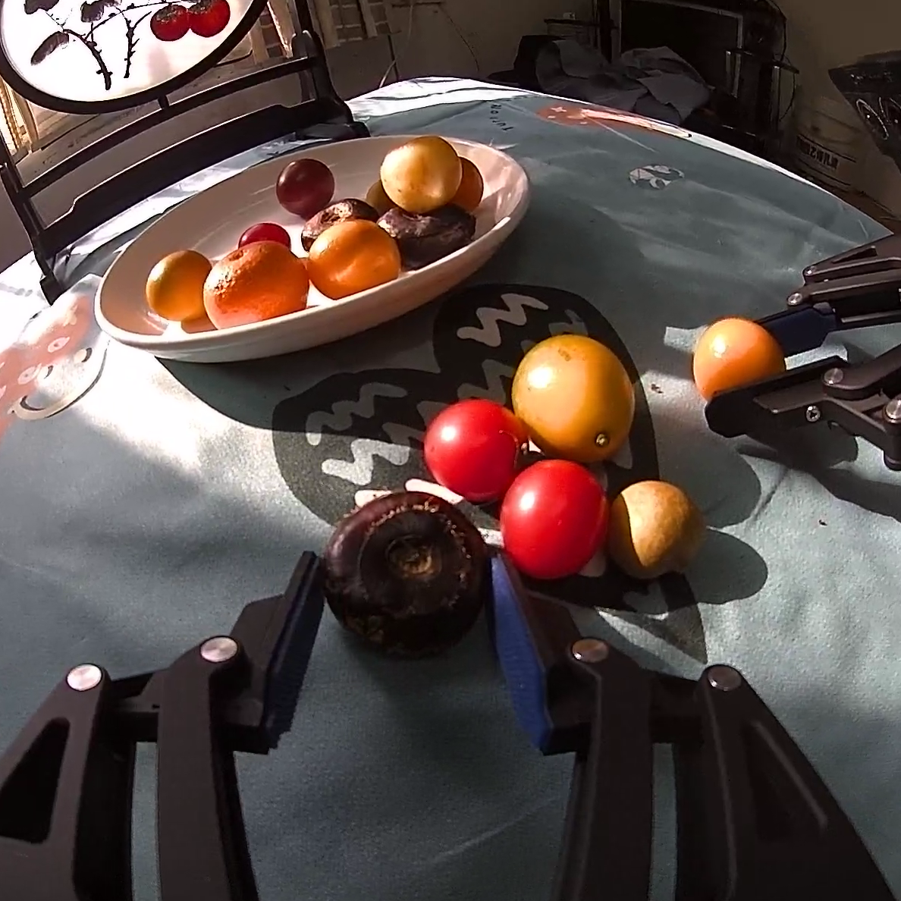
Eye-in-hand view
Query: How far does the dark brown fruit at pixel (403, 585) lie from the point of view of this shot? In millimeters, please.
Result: 110 mm.
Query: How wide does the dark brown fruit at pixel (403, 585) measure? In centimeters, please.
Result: Somewhere near 4.0 cm.
